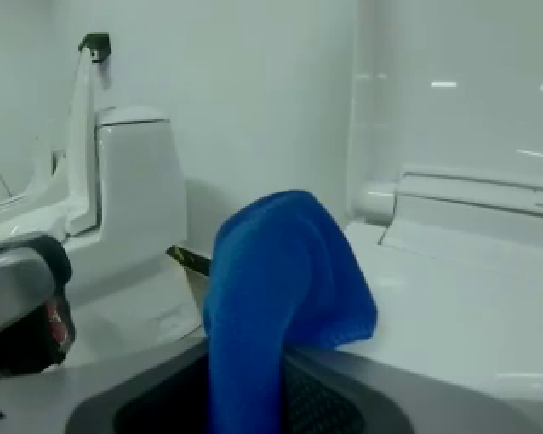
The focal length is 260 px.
The cloth at [259, 341] sits 3.7 inches from the camera.
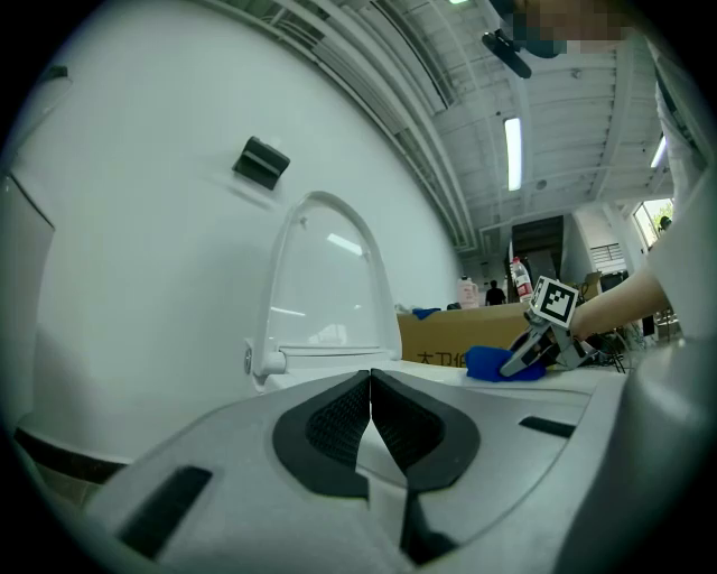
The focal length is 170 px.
The cloth at [492, 362] sits 10.0 inches from the camera.
